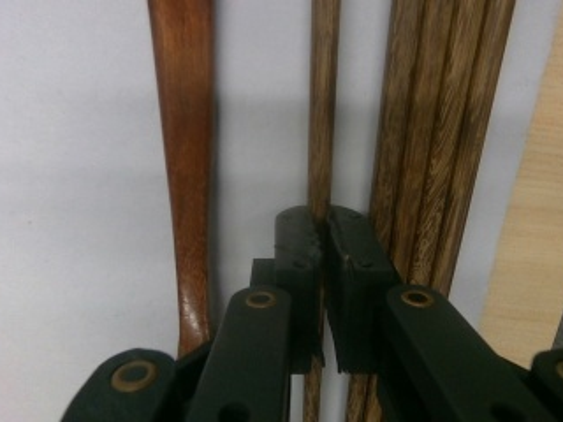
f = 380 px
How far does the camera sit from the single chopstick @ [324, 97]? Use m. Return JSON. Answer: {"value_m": 0.096}
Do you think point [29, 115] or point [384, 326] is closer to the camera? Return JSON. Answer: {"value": "point [384, 326]"}
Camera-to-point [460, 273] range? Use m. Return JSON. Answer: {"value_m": 0.112}
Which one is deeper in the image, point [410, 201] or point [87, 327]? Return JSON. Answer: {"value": "point [87, 327]"}
